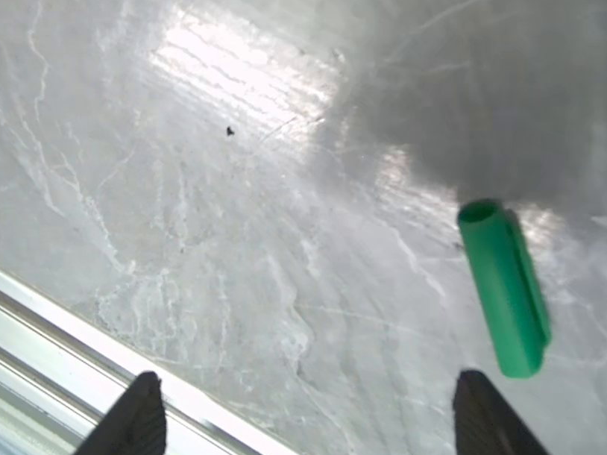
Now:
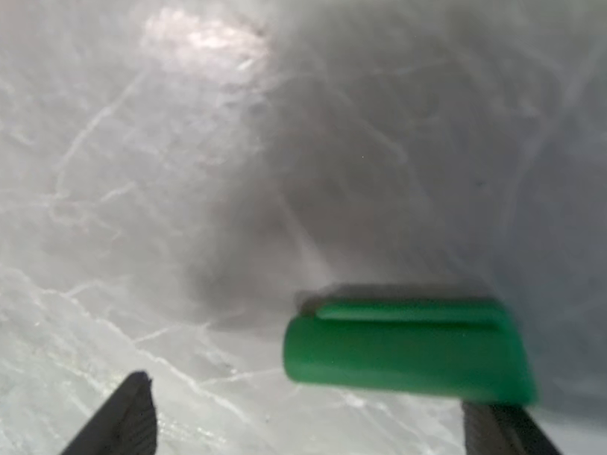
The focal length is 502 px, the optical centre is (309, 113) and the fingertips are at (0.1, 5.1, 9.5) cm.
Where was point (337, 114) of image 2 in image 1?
out of view
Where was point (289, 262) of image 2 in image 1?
[578, 160]
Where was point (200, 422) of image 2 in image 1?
[395, 301]
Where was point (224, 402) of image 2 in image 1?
[433, 282]
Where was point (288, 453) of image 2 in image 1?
[466, 345]
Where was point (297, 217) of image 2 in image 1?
[606, 119]
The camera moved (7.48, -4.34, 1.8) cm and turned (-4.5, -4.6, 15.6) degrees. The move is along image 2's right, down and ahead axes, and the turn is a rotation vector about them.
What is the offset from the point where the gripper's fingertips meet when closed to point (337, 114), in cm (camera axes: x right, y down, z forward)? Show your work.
Same point in image 1: out of view, so can't triangulate
Depth by eye ≈ 7.8 cm
Right of the camera = (x − centre x) × depth / focal length = (337 − 309) × 7.8 / 502 = 0.4 cm
Down from the camera = (y − centre y) × depth / focal length = (114 − 113) × 7.8 / 502 = 0.0 cm
From the fingertips = (right, down, depth) − fingertips = (0.4, 0.0, 7.8) − (0.1, 5.1, 9.5) = (0.3, -5.1, -1.7) cm
Between the fingers? no
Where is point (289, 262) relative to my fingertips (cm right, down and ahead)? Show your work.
Same point in image 1: (578, 160)
Lens distortion: small
Corrected for the turn = (578, 160) rotated by (4.5, 4.6, -15.6) degrees = (630, 39)
Disparity in x = 630 − 289 = 341 px
Pixels from centre = 630 − 309 = 321 px
Depth = (focal length × move right − pixels from centre × move ahead) / disparity = (502 × 7.48 − 321 × 1.8) / 341 = (3754.96 − 577.8) / 341 = 3177.16 / 341 = 9.3 cm
Right of the camera ≈ -0.4 cm
Down from the camera ≈ 2.6 cm
From the fingertips = (right, down, depth) − fingertips = (-0.4, 2.6, 9.3) − (0.1, 5.1, 9.5) = (-0.5, -2.5, -0.2) cm
Between the fingers? no
